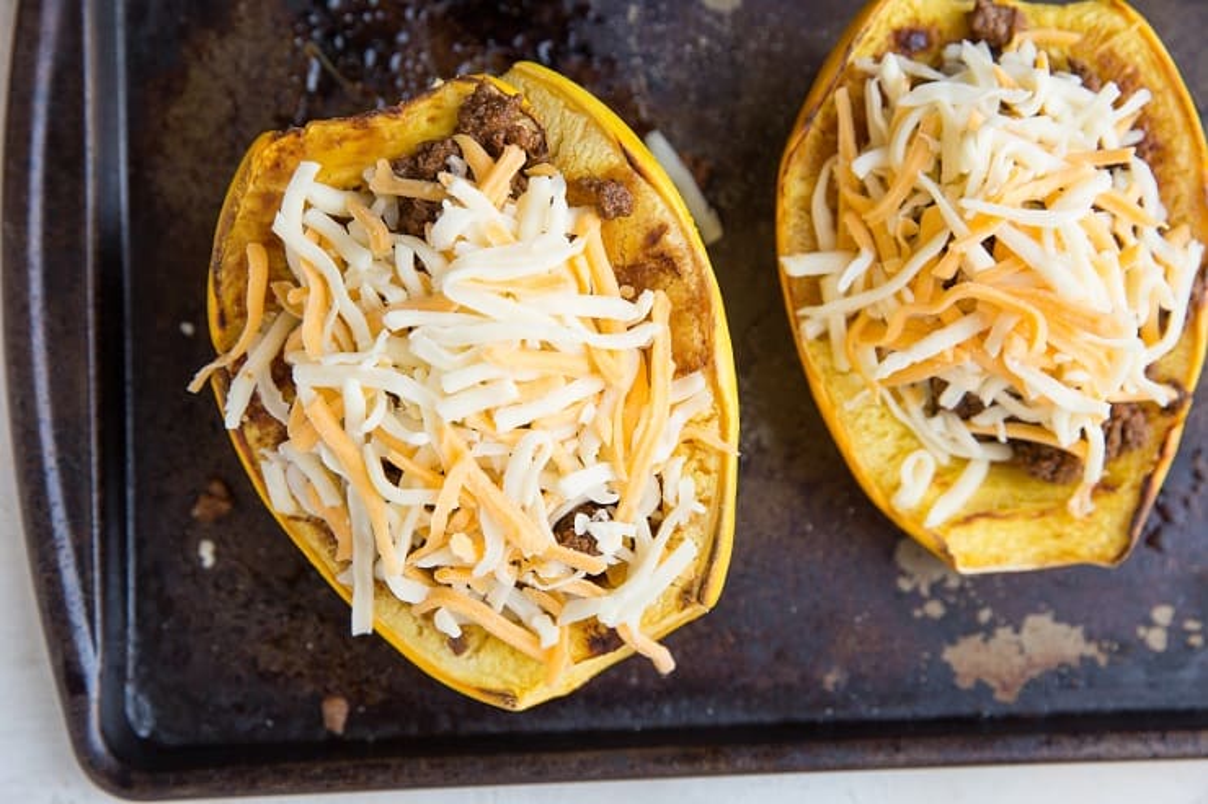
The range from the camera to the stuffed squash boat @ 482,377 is 46.6 cm.
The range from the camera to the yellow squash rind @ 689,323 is 50.2 cm.
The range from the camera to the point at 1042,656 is 59.8 cm.
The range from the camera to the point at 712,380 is 49.9 cm.
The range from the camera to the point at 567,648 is 49.6 cm.
